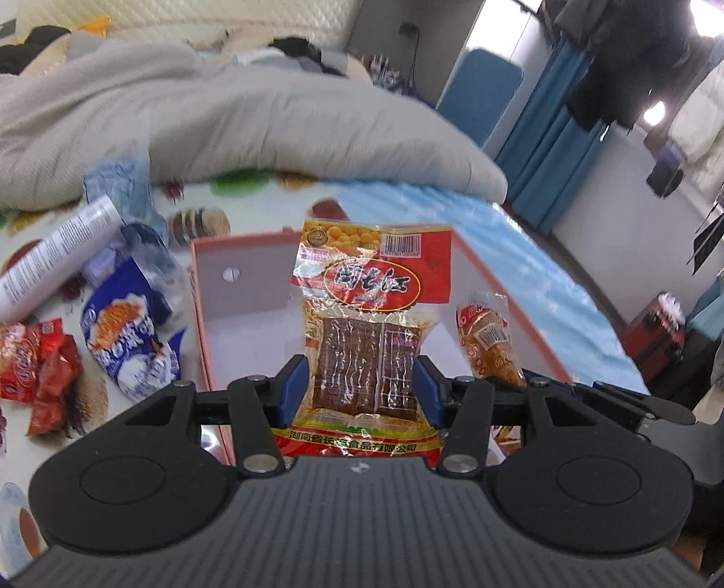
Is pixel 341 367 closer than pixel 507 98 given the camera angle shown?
Yes

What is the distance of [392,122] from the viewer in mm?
662

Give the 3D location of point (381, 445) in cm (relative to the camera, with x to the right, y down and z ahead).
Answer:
(0.9, 7.2, 13.8)

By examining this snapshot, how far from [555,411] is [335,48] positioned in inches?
75.40

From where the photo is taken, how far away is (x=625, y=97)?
801 millimetres

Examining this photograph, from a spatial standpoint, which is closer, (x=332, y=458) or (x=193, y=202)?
(x=332, y=458)

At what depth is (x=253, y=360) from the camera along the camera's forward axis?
33.6 cm

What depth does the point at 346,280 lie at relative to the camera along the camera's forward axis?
0.607 ft

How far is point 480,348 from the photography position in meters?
0.197

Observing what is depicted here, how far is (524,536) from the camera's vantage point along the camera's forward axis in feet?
0.123

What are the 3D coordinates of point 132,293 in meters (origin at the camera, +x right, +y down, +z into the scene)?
(-0.233, 0.011, 0.286)

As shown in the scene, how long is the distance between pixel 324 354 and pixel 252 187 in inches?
17.98

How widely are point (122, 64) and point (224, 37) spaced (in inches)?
42.29

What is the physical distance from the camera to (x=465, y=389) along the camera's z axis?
10.1 cm

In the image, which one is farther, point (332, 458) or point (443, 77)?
point (443, 77)

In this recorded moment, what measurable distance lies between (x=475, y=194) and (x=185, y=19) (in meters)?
1.490

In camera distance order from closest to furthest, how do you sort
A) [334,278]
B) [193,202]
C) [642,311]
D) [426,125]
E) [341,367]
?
[341,367]
[334,278]
[193,202]
[426,125]
[642,311]

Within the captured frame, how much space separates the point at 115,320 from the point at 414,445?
305mm

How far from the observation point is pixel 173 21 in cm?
99.9

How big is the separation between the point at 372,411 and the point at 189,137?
49.9cm

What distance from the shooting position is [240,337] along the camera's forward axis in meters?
0.349

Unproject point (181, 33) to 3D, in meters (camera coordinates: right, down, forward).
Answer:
(-0.833, -1.149, 1.070)

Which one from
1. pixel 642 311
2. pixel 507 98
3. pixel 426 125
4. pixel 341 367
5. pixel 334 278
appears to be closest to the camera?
pixel 341 367
